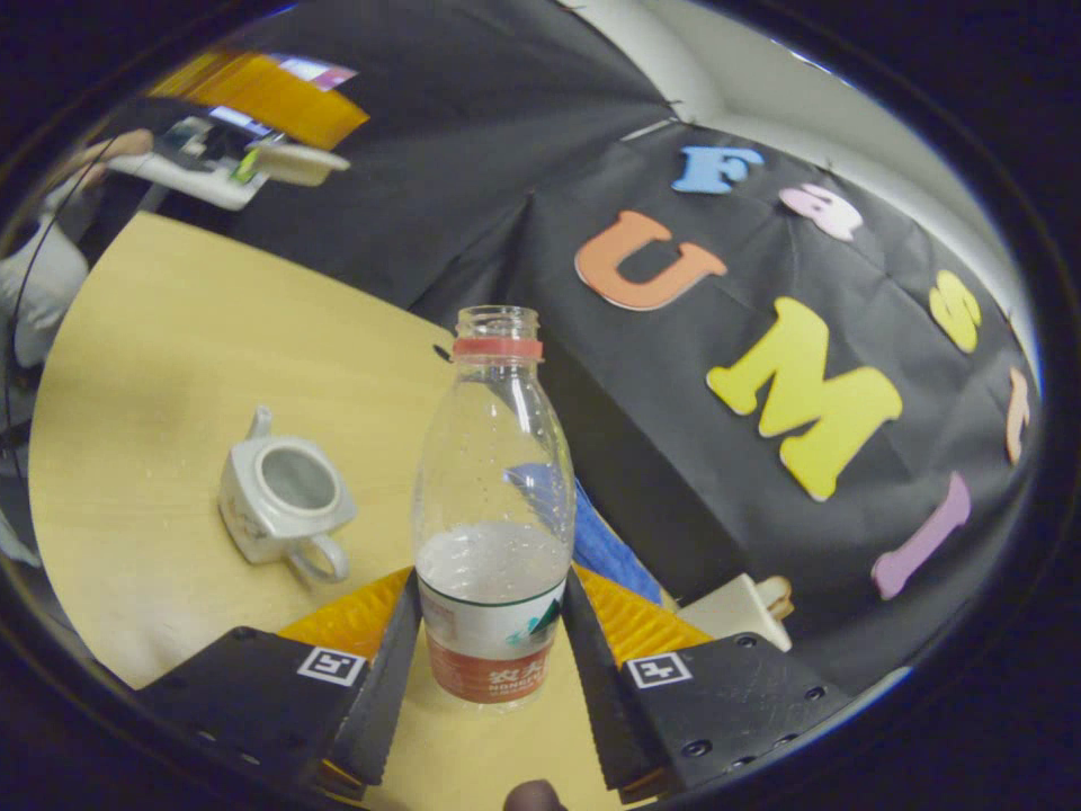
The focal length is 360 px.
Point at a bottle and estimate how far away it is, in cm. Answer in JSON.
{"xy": [493, 502], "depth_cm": 10.5}
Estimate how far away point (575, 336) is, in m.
0.718
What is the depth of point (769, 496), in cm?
46.5
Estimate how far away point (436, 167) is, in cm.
68.9
